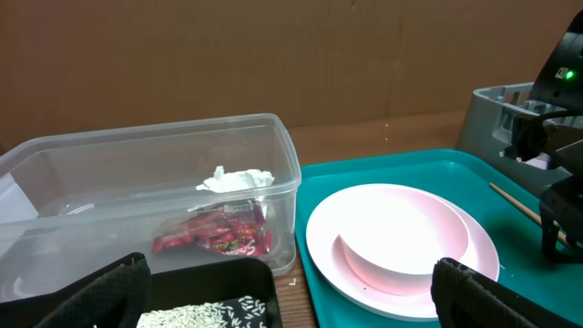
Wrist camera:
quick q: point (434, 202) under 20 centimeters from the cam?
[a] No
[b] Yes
a
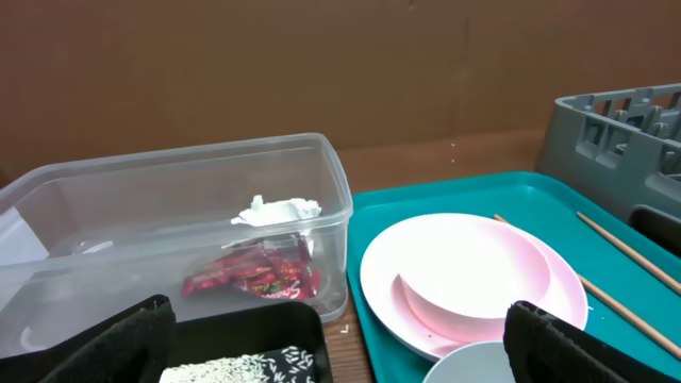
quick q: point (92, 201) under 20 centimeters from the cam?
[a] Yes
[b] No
b
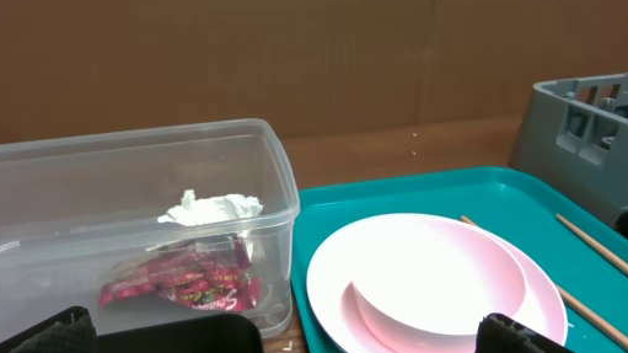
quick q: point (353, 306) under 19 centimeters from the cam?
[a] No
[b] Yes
a
